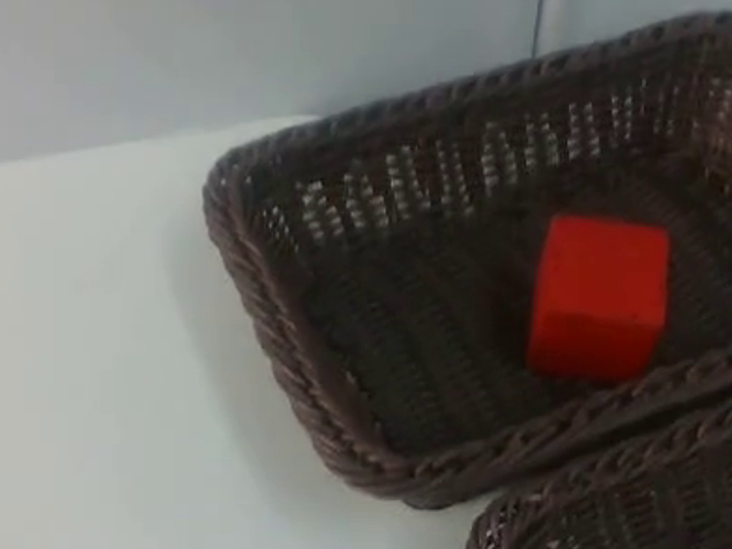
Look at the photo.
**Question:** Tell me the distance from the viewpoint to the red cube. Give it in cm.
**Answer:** Around 47.2 centimeters

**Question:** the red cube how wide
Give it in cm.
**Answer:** Around 5.2 centimeters

